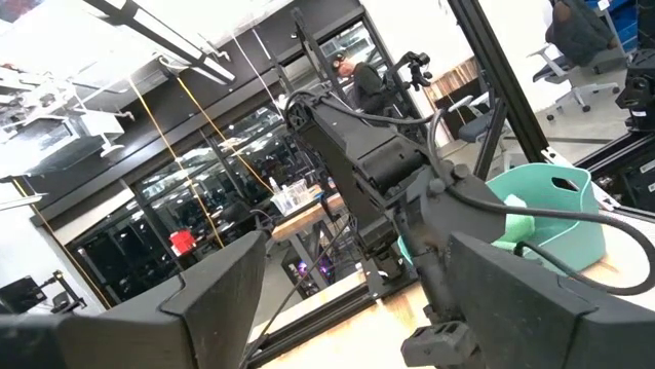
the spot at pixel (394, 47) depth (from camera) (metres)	4.13
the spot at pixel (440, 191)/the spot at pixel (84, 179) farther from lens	spot at pixel (84, 179)
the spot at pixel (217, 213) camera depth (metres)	4.30
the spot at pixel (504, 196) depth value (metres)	0.59
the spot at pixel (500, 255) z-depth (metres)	0.08
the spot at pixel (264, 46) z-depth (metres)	4.14
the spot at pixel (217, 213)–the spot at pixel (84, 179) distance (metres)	1.75
